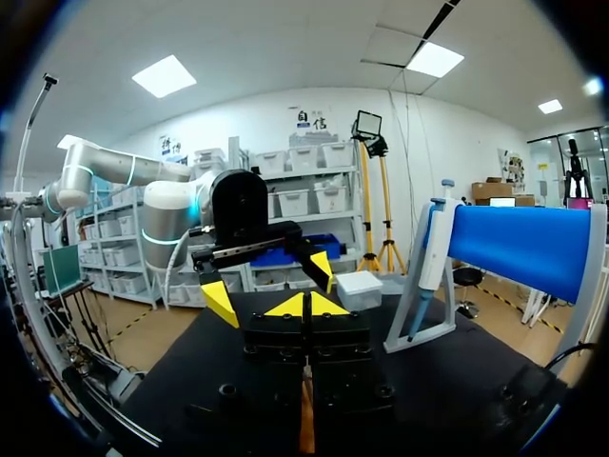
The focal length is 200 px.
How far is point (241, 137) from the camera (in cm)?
226.7
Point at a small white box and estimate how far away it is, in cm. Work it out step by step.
Location: (292, 200)
Endpoints: (280, 204), (307, 202)
Size in the image = √((307 − 280)² + (204 − 202)²) = 27 px
Physical size ≈ 25.3 cm
Distance from the camera = focal length × physical size / size in the image = 200 × 25.3 / 27 = 187.4 cm
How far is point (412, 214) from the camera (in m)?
2.39
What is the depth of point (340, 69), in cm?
184.5
